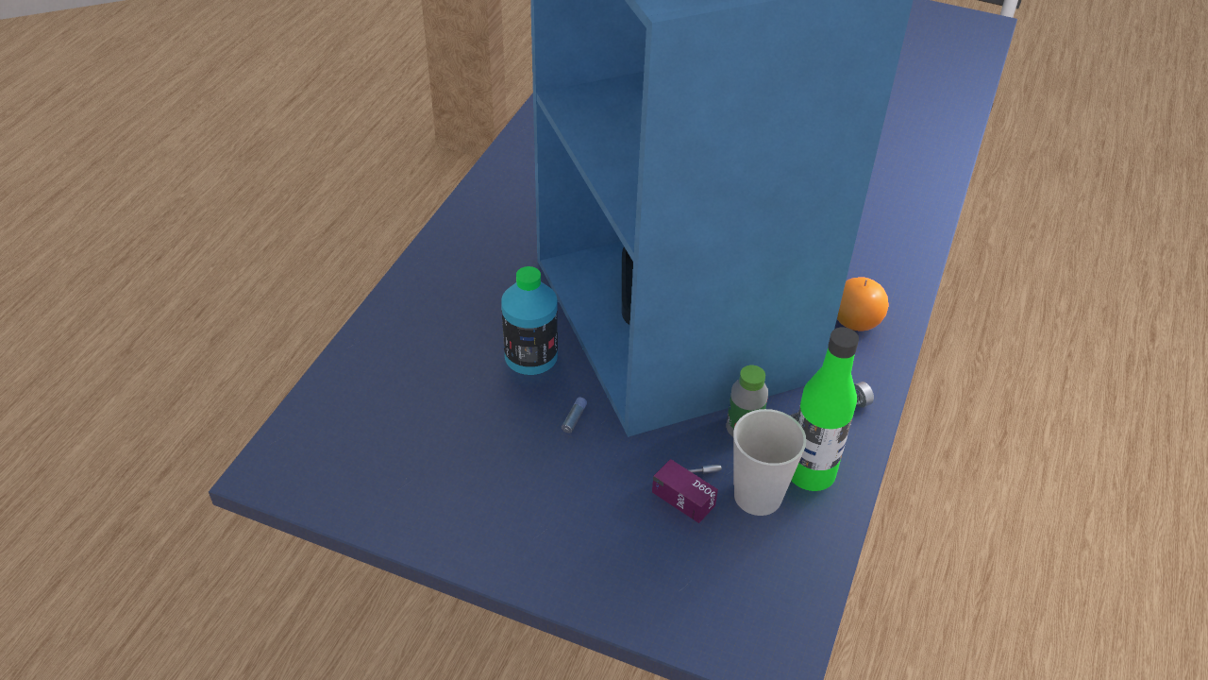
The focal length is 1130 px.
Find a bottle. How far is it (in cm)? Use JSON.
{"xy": [828, 413], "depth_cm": 124.4}
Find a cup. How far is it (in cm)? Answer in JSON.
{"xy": [766, 446], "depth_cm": 131.8}
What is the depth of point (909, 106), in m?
1.912
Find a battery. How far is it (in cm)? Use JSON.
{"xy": [574, 415], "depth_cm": 139.9}
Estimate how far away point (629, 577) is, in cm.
125.5
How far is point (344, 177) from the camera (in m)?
3.063
